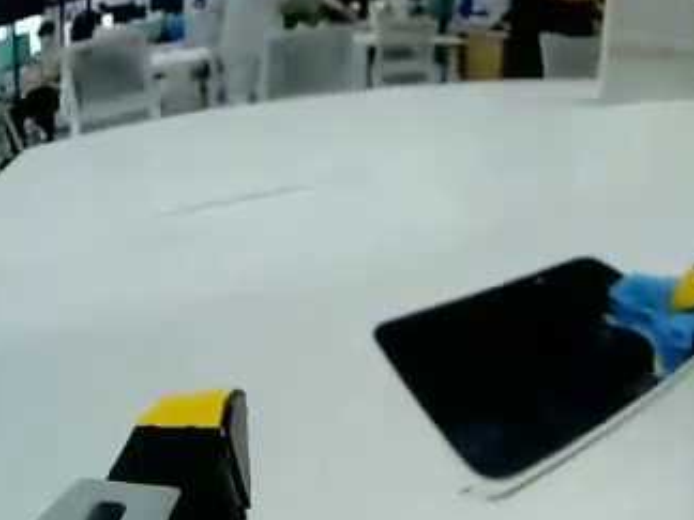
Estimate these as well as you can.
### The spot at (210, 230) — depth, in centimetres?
51.8

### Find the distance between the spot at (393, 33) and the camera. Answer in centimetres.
313.7

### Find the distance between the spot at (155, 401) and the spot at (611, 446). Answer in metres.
0.301

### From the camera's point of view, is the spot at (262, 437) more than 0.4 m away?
No.

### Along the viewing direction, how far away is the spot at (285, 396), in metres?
0.298

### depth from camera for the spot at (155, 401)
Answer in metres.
0.299

